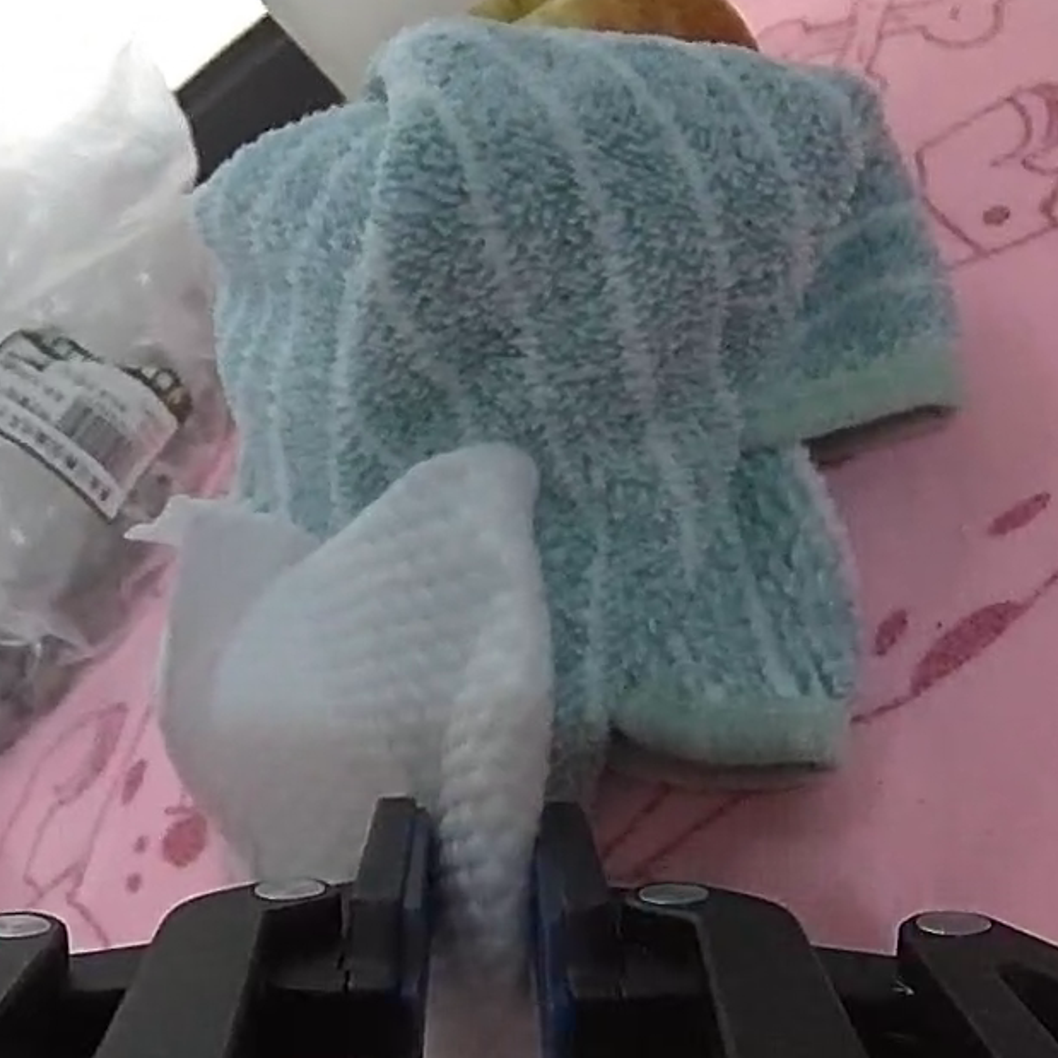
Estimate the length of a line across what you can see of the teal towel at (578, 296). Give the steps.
True span ≈ 9.1 cm
Edge pixels: (557, 30), (613, 730)
Span in the image = sqrt((613 - 557)^2 + (730 - 30)^2) = 702 px
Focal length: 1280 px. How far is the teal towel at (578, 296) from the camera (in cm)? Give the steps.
Distance = focal length * true span / span in the image = 1280 * 9.1 / 702 = 16.6 cm
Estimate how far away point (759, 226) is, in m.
0.154
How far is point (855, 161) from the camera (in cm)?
16.1
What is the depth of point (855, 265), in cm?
17.5
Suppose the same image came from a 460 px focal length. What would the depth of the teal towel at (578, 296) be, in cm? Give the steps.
Distance = focal length * true span / span in the image = 460 * 9.1 / 702 = 6.0 cm
